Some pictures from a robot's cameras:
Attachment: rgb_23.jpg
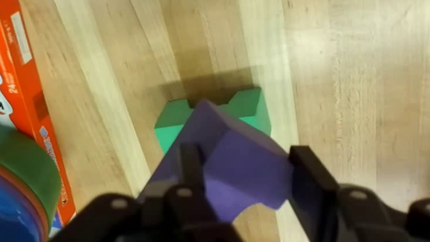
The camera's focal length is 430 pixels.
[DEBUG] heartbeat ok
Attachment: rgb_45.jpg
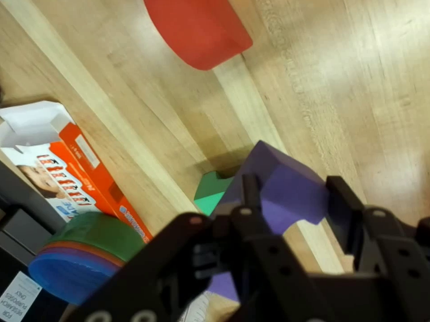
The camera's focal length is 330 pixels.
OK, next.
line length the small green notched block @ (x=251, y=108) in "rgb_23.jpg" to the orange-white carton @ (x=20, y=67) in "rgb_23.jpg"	18 centimeters
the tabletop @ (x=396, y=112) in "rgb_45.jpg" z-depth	25 centimeters
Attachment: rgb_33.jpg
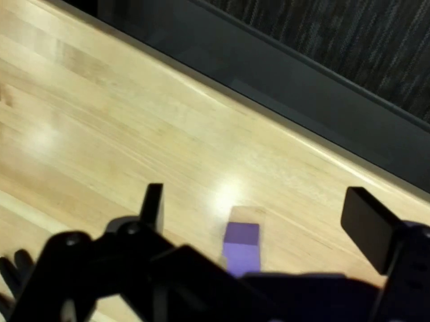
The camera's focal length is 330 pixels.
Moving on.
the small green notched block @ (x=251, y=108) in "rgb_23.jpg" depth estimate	29 centimeters
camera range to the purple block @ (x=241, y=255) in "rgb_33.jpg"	35 centimeters
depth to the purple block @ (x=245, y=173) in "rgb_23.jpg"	16 centimeters
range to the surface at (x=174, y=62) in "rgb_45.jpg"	27 centimeters
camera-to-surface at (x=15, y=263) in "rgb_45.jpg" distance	229 centimeters
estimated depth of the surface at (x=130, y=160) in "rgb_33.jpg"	38 centimeters
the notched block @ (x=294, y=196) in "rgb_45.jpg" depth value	16 centimeters
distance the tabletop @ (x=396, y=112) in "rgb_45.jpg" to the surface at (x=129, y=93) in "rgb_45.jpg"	22 centimeters
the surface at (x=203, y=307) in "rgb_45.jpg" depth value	49 centimeters
